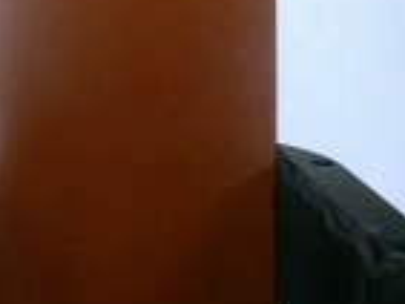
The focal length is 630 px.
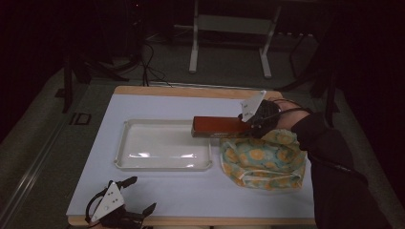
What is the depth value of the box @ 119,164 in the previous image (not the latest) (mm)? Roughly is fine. 89 millimeters.
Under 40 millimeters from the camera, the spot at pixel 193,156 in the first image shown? No.
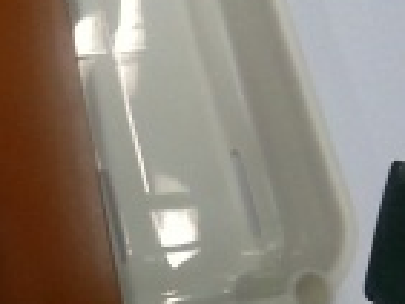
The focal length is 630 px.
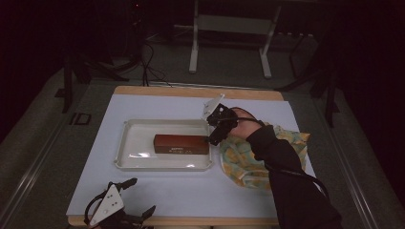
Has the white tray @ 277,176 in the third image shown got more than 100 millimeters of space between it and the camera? Yes.
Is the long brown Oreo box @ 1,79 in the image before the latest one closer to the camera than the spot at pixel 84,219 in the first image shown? No.
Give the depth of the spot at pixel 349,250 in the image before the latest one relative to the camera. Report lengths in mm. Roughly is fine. 223 millimeters.
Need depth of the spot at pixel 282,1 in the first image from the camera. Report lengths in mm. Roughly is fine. 367 millimeters.
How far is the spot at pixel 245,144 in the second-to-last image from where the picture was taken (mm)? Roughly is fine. 259 millimeters.
